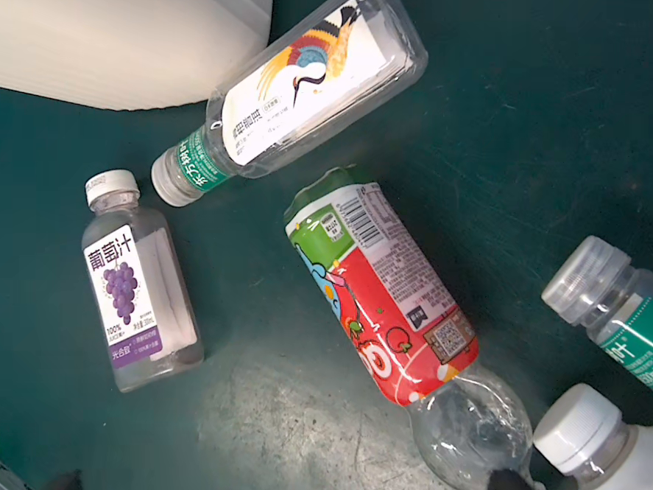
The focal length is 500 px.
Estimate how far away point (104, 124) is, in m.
0.434
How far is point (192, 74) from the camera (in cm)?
32.7
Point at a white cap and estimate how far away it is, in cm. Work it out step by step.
Position in the image: (578, 424)
Edge pixels: (547, 457), (604, 397)
Span in pixels = √((604 - 547)² + (457 - 397)²) = 83 px
Actual span ≈ 3.9 cm
Depth = focal length × actual span / span in pixels = 500 × 3.9 / 83 = 23.5 cm
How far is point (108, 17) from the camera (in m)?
0.252
